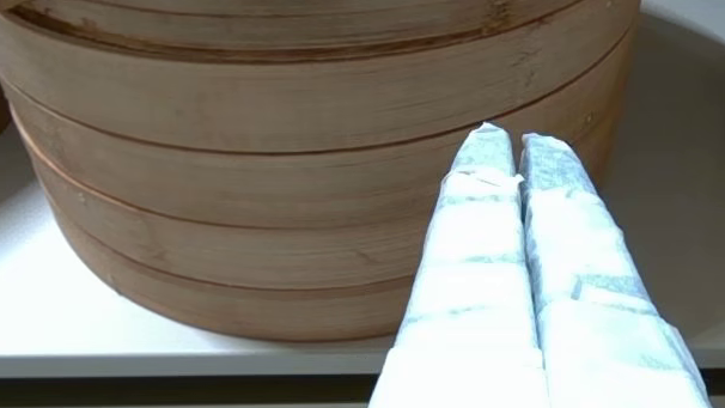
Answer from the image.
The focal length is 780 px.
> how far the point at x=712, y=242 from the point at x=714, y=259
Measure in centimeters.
approximately 0.9 cm
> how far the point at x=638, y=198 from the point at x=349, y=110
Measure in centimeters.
approximately 17.5 cm
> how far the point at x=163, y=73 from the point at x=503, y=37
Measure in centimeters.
approximately 9.1 cm
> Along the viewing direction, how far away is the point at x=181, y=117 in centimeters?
approximately 22.4 cm
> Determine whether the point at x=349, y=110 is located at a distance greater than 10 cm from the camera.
yes
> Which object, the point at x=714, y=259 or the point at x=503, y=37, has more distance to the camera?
the point at x=714, y=259
